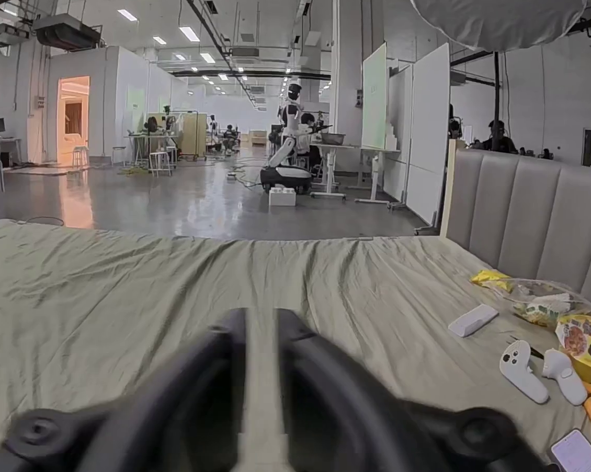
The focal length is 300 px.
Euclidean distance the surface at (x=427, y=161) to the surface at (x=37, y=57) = 28 feet
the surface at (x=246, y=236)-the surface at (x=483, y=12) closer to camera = the surface at (x=483, y=12)
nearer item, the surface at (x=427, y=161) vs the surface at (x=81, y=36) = the surface at (x=427, y=161)
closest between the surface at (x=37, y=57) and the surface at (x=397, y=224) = the surface at (x=397, y=224)
